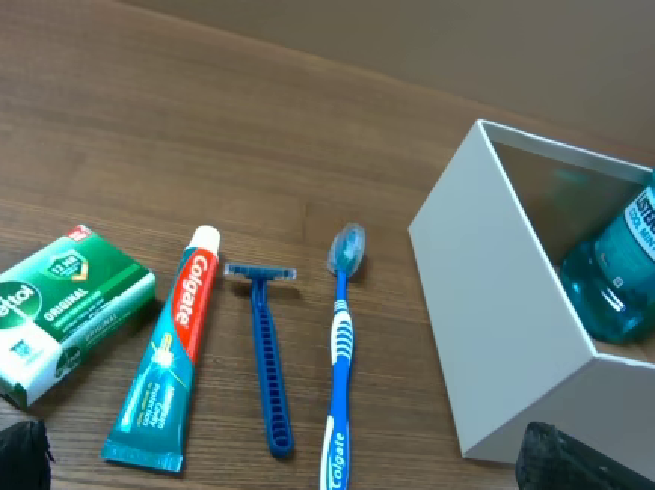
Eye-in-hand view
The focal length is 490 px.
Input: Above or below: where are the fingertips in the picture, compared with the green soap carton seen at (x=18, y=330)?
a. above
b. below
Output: b.
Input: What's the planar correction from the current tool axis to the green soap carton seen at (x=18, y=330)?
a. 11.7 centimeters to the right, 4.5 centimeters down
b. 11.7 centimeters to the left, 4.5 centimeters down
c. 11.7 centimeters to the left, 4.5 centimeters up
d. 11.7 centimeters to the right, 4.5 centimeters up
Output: b.
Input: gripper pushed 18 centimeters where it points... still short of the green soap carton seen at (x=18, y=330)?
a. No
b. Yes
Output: a.
